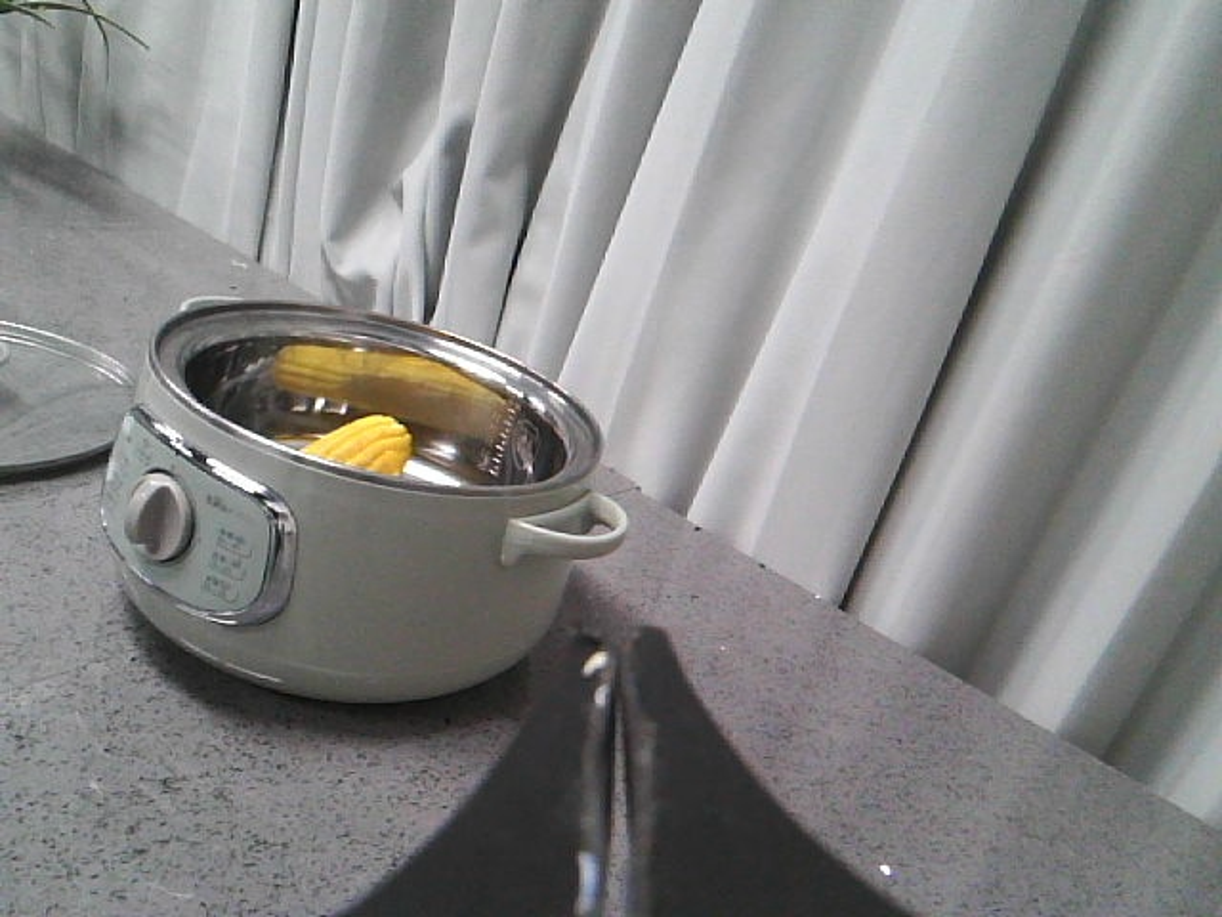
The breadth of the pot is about 22 centimeters.
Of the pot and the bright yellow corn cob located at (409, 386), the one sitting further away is the bright yellow corn cob.
